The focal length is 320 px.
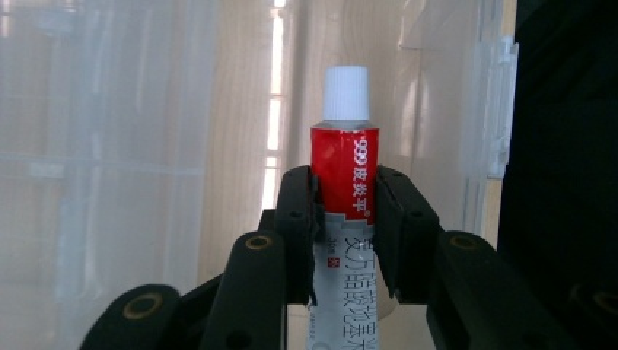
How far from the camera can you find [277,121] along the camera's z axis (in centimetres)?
24.5

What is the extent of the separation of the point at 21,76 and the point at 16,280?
168mm

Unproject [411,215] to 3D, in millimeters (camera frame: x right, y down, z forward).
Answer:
(25, 10, 78)

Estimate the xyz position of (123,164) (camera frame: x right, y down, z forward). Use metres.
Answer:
(-0.150, -0.009, 0.253)

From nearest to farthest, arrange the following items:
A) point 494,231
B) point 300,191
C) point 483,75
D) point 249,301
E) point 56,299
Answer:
point 249,301, point 300,191, point 483,75, point 494,231, point 56,299

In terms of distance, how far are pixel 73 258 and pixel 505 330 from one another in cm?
30.9

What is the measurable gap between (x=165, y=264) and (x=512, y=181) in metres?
0.298

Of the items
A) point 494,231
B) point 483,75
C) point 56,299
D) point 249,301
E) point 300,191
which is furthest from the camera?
point 56,299

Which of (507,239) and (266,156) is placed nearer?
(266,156)

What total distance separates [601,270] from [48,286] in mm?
426

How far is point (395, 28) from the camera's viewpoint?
0.237 m

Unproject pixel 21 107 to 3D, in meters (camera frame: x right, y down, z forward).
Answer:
(-0.235, -0.056, 0.256)

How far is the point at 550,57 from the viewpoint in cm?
26.0

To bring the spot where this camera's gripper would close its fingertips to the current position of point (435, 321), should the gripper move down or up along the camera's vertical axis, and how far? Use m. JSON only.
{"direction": "down", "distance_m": 0.026}

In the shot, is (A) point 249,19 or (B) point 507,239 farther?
(B) point 507,239

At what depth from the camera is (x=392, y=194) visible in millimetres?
87

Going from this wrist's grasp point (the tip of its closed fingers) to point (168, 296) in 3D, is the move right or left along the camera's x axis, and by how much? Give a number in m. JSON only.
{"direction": "left", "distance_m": 0.036}

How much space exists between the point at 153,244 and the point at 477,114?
0.245m

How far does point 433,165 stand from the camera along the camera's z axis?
24.0 cm

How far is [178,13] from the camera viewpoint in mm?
246

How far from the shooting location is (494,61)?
0.141 meters

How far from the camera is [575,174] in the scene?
0.760 feet

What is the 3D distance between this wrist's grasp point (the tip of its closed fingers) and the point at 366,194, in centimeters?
1.8

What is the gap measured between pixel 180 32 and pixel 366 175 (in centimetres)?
22.2

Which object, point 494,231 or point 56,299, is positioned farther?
point 56,299

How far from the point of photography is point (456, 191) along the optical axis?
0.240 m

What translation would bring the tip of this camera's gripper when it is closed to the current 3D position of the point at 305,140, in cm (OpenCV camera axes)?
(-1.3, -3.4, 13.1)
